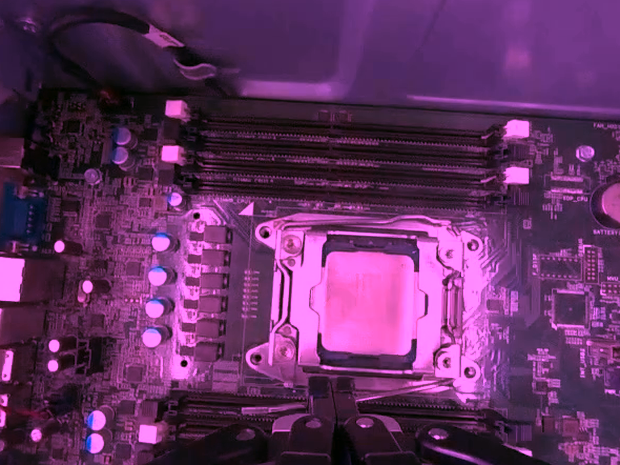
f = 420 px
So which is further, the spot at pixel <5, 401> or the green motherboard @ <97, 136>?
The green motherboard @ <97, 136> is further.
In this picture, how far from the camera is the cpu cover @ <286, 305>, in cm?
Approximately 18.0 centimetres.
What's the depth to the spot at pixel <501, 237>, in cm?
Looks like 19.0 centimetres.
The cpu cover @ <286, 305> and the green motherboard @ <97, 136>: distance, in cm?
Somewhere around 11.8 centimetres.
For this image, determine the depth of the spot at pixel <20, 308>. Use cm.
Approximately 16.6 centimetres.
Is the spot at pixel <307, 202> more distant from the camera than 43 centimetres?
no
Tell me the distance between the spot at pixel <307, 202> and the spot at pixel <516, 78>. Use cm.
It comes to 10.0 centimetres.
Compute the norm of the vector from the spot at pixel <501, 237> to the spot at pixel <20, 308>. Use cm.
About 20.8 centimetres, straight-line.
